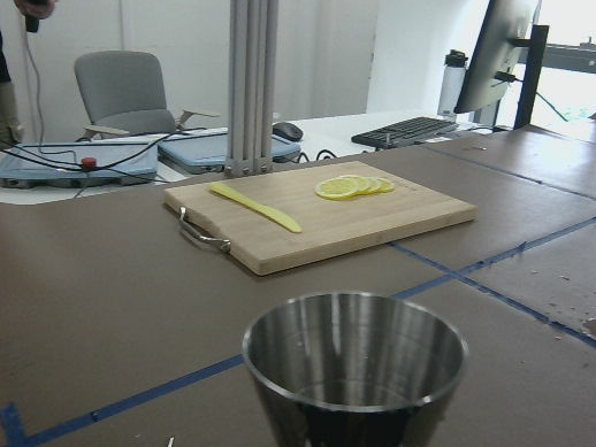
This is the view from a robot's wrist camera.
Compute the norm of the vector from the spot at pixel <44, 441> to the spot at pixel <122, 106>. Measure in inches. around 82.0 inches
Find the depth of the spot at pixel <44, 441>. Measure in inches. around 12.3 inches
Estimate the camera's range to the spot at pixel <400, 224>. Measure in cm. around 61.8 centimetres
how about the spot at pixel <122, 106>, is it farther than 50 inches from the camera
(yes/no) yes
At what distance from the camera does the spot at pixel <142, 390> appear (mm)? around 360 millimetres
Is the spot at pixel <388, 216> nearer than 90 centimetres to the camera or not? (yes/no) yes
